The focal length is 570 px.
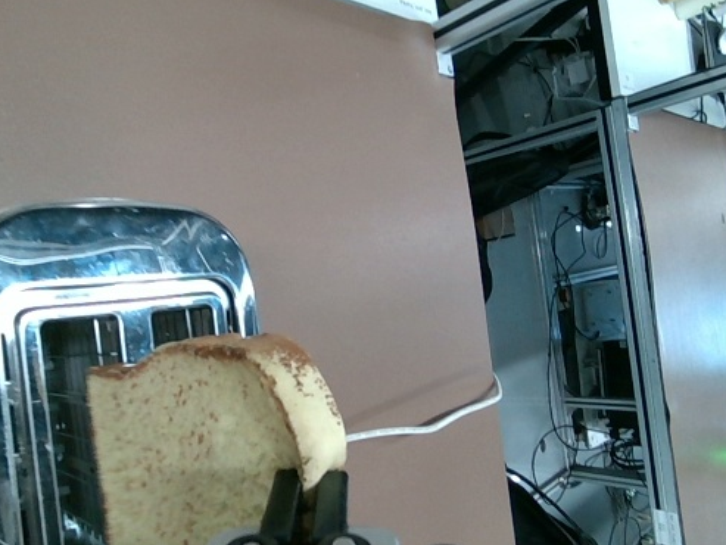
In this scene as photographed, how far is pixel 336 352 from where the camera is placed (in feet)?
1.96

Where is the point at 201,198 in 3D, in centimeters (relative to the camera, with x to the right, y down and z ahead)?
(-14.5, -6.6, 50.7)

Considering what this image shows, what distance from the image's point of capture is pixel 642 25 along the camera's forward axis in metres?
1.37

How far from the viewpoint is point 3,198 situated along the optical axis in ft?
1.30

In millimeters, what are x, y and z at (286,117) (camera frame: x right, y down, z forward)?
(-79, -159, 587)

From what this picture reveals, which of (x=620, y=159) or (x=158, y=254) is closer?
(x=158, y=254)

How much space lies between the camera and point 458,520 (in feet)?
2.29

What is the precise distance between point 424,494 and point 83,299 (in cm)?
51.5

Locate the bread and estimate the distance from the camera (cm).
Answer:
(205, 447), 17.3 cm

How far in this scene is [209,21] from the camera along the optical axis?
538 mm

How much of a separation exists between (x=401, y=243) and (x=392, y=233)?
1.8cm

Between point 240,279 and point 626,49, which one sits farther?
point 626,49

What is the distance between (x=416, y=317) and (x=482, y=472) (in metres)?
0.23

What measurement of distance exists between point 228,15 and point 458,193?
37.0 cm

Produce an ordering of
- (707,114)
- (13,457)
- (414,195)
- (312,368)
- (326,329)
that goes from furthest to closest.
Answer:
(707,114)
(414,195)
(326,329)
(13,457)
(312,368)

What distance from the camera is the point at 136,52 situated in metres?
0.48

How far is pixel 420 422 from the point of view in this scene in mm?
673

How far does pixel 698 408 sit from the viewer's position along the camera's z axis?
1352mm
